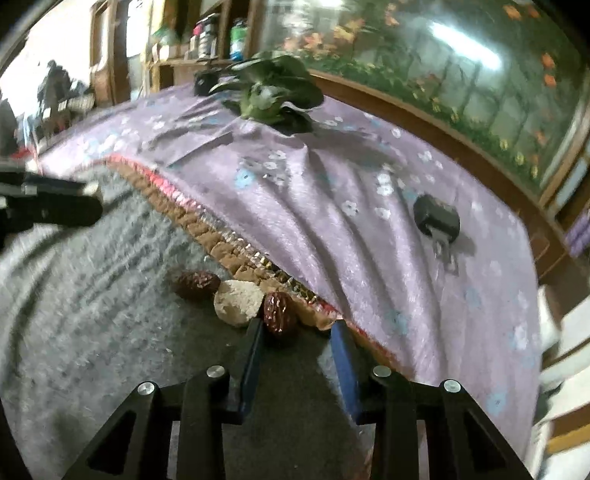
Along the viewing direction, how far away is the spot at <394, 358>? Roughly is fine. 116mm
Along the viewing direction, how far away is the spot at <455, 297>? Roughly is fine. 164mm
Along the viewing direction, how far away is the spot at <179, 204>? Roughly is fine. 169mm
